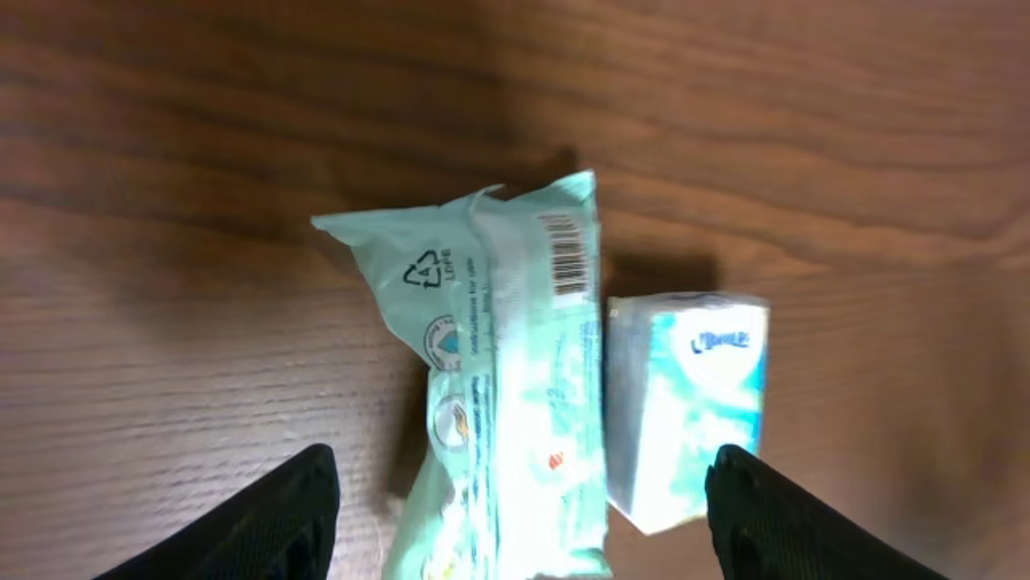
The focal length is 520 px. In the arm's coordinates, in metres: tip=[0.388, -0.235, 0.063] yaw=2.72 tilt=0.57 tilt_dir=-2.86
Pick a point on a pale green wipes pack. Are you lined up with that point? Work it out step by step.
Pale green wipes pack: pixel (502, 517)
Spot straight below the gripper: (459, 425)
Error right in the picture: about 0.012 m
Error up in the picture: about -0.026 m
Picture right, in the arm's axes = (cos(yaw), sin(yaw)) = (cos(2.72), sin(2.72)) = (-0.912, 0.409)
Picture up, in the arm's axes = (-sin(yaw), cos(yaw)) = (-0.409, -0.912)
Move = error right * picture right + error up * picture up = 0.012 * (-0.912, 0.409) + (-0.026) * (-0.409, -0.912) = (0.000, 0.029) m
Goal = tip + move = (0.388, -0.235) + (0.000, 0.029) = (0.388, -0.206) m
Distance to move = sqrt(0.000^2 + 0.029^2) = 0.029 m
Lined up (within 0.02 m)? 0.029 >= 0.02, so no
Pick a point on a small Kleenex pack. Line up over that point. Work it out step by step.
Small Kleenex pack: pixel (684, 387)
Spot straight below the gripper: (459, 425)
Error right in the picture: about 0.075 m
Error up in the picture: about -0.001 m
Picture right, in the arm's axes = (cos(yaw), sin(yaw)) = (cos(2.72), sin(2.72)) = (-0.912, 0.409)
Picture up, in the arm's axes = (-sin(yaw), cos(yaw)) = (-0.409, -0.912)
Move = error right * picture right + error up * picture up = 0.075 * (-0.912, 0.409) + (-0.001) * (-0.409, -0.912) = (-0.068, 0.032) m
Goal = tip + move = (0.388, -0.235) + (-0.068, 0.032) = (0.320, -0.203) m
Distance to move = sqrt((-0.068)^2 + 0.032^2) = 0.075 m
Already lined up (within 0.02 m)? 0.075 >= 0.02, so no
